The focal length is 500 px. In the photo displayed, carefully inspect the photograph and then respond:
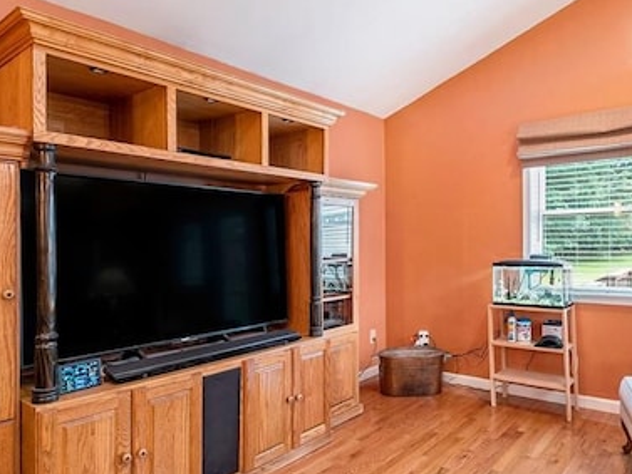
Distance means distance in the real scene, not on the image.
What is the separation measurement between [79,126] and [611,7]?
3505 millimetres

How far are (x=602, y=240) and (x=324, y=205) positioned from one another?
6.82 ft

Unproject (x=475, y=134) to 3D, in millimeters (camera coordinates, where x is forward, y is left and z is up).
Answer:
(4036, -1340, 850)

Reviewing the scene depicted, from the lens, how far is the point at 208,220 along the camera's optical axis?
9.23 feet

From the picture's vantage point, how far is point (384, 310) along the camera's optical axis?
461 centimetres

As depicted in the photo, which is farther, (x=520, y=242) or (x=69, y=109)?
(x=520, y=242)

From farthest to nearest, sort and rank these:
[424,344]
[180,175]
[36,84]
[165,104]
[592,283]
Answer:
[424,344], [592,283], [180,175], [165,104], [36,84]

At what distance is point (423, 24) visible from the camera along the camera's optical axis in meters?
3.43

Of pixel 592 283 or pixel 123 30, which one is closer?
pixel 123 30

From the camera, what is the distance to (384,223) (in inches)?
182

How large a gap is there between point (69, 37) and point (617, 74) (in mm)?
3351

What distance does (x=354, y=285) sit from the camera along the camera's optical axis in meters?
3.74

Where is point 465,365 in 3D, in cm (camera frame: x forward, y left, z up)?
(411, -129, -111)

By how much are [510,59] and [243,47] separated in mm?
2104

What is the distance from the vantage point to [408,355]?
3.95m

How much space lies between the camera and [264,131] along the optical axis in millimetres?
2868

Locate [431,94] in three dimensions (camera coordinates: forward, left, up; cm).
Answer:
(432, -103, 125)

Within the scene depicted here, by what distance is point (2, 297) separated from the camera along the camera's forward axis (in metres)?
2.00

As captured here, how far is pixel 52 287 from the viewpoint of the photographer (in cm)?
205

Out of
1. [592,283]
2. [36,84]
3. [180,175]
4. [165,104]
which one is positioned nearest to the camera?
[36,84]

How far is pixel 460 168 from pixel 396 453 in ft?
7.76

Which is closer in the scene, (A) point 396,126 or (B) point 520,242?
(B) point 520,242

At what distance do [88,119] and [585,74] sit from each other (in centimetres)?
327
